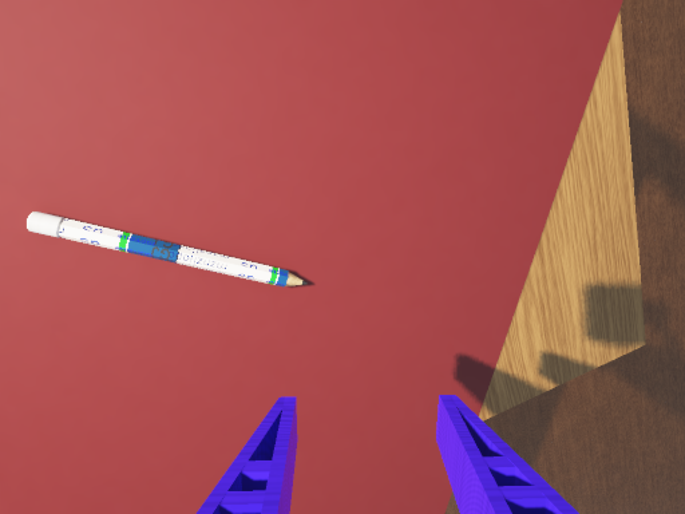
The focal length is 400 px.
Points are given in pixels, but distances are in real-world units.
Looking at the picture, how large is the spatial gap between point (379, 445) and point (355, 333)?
8.2cm

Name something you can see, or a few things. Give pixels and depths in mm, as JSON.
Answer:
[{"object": "pencil", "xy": [158, 249], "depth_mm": 193}]

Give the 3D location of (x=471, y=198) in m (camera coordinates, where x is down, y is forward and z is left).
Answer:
(-0.034, 0.237, -0.076)

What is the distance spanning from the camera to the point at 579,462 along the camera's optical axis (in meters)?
1.681

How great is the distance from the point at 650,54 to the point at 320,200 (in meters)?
1.615

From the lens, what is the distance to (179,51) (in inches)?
7.22

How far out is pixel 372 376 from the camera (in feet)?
0.816

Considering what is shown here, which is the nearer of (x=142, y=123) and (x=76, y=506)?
(x=142, y=123)

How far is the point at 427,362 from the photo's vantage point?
0.256 m

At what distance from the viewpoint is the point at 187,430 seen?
22.8cm

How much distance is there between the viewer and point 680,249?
1538 millimetres

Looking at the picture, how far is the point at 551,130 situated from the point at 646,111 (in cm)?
149.1

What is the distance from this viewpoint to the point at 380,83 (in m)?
0.208

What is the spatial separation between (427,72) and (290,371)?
0.594 ft

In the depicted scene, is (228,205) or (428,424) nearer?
(228,205)

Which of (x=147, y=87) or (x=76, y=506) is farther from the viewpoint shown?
(x=76, y=506)

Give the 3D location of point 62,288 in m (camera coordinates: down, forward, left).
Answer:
(0.015, 0.195, 0.135)

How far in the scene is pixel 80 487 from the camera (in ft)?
0.722
